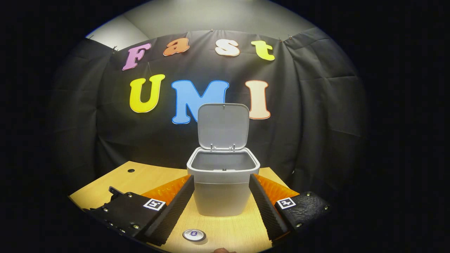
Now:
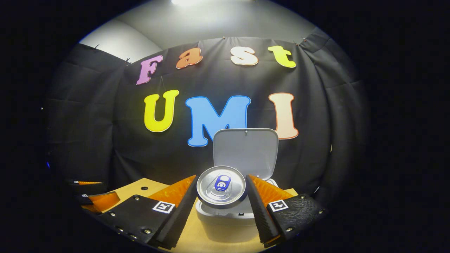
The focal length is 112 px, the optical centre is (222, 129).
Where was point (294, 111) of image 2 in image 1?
[267, 96]
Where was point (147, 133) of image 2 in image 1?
[132, 114]
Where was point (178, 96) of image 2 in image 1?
[163, 80]
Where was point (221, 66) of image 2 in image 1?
[205, 55]
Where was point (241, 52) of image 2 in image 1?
[225, 44]
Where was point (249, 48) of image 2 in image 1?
[233, 41]
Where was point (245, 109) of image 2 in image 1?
[223, 92]
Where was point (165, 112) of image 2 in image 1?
[151, 94]
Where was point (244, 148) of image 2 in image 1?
[222, 119]
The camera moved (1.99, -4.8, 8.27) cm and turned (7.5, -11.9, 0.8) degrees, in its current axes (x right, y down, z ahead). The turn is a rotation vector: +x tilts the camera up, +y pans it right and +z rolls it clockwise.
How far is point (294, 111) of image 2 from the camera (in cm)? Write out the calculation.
In image 1: (267, 96)
Lens distortion: too large to triangulate
Depth ≈ 52.6 cm
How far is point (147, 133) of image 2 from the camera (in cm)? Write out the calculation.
In image 1: (132, 114)
Lens distortion: too large to triangulate
Depth ≈ 62.7 cm
